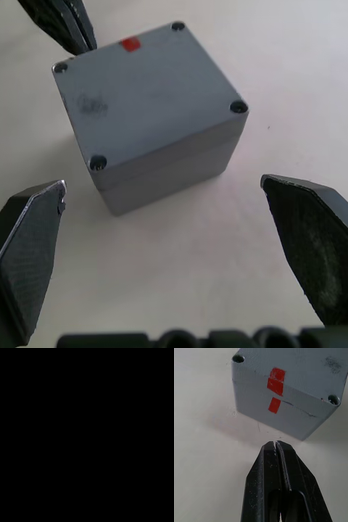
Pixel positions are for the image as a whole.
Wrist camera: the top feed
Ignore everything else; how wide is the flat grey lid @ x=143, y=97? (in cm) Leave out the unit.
7.2
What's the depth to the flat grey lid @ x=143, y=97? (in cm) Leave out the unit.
12.8
